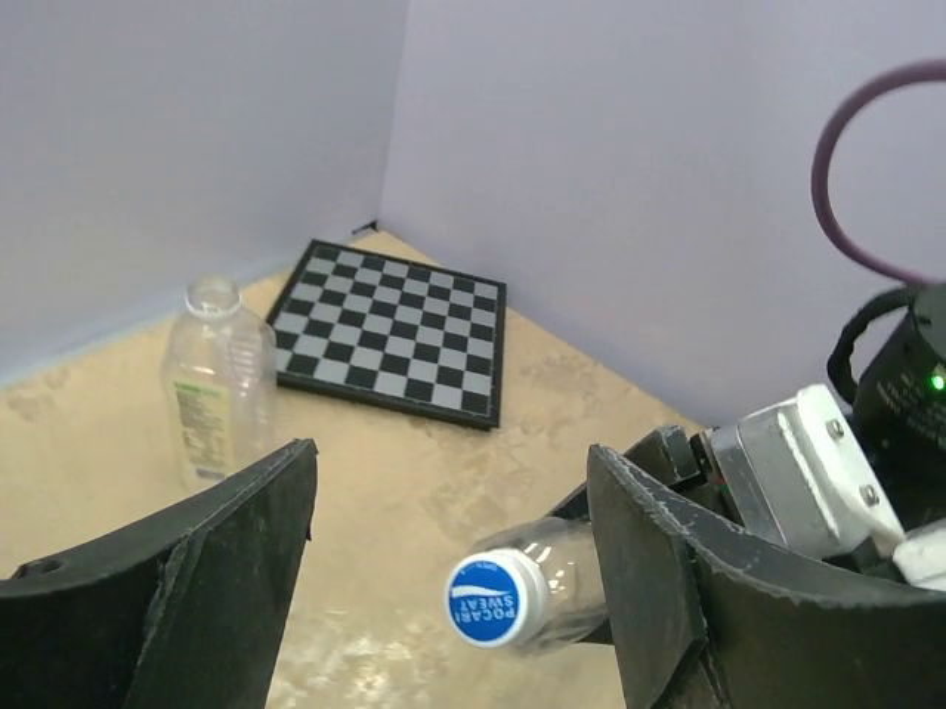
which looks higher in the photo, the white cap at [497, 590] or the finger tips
The finger tips.

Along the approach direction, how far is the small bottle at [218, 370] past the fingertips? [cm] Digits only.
21.9

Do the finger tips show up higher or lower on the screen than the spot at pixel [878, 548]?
Higher.

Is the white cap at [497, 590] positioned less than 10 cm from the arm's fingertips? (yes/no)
Yes.

